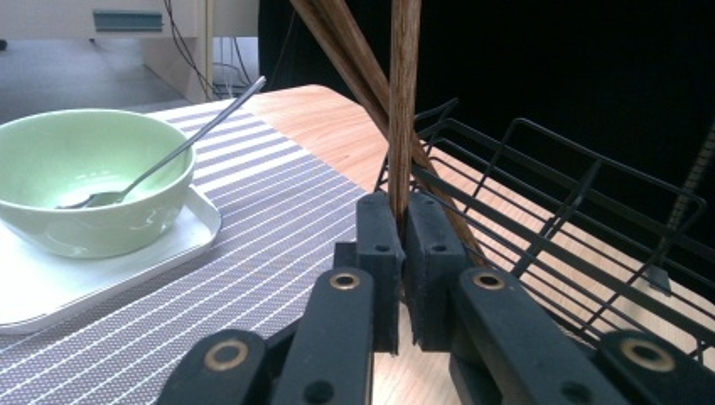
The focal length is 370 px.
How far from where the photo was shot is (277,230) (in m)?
0.318

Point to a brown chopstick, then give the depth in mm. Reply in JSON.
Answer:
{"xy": [403, 102], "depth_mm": 94}

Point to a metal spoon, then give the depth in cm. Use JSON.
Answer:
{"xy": [204, 130], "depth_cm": 27.2}

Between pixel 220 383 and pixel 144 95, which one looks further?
pixel 144 95

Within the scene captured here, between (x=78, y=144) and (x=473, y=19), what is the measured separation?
2.943ft

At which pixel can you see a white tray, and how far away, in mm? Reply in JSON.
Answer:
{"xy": [127, 270], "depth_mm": 248}

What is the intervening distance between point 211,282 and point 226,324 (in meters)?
0.037

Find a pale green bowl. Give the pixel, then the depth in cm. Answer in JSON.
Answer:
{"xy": [85, 169], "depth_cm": 27.8}

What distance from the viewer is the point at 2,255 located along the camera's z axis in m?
0.235

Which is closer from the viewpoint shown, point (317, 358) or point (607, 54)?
point (317, 358)

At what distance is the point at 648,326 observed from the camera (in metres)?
0.330

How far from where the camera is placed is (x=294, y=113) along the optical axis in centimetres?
50.3

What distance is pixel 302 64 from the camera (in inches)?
54.71

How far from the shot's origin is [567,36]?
29.60 inches

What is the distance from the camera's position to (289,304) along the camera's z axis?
0.263 meters

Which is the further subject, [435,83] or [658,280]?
[435,83]

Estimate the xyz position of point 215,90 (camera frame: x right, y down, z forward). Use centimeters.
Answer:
(-62.5, -49.0, 159.1)

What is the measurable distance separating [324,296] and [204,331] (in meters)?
0.198

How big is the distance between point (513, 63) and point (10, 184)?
91.3 cm

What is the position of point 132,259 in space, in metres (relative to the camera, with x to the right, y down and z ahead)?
(-0.159, 0.040, 0.256)

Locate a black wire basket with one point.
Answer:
(557, 210)

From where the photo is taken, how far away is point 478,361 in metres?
0.069
